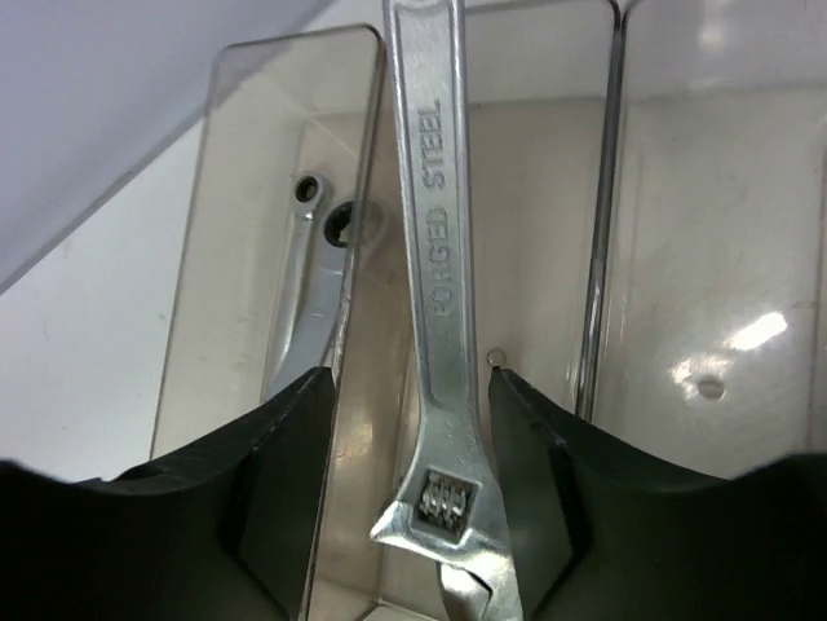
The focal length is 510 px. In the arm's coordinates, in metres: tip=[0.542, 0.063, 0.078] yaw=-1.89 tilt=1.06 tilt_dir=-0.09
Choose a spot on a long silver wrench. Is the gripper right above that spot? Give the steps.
Long silver wrench: at (446, 514)
Where the gripper would land: (449, 381)
Offset right in the image ≈ -0.005 m
Offset up in the image ≈ -0.048 m
Image right, in the arm's axes = (cos(yaw), sin(yaw)) = (cos(-1.89), sin(-1.89)) = (-0.314, -0.949)
Image up, in the arm's axes = (-sin(yaw), cos(yaw)) = (0.949, -0.314)
Move = offset right × image right + offset up × image up = -0.005 × (-0.314, -0.949) + (-0.048) × (0.949, -0.314) = (-0.044, 0.020) m
New position = tip + move = (0.542, 0.063) + (-0.044, 0.020) = (0.498, 0.083) m
Distance to move = √((-0.044)² + 0.020²) = 0.048 m
Lined up (within 0.02 m)? 0.048 ≥ 0.02, so no
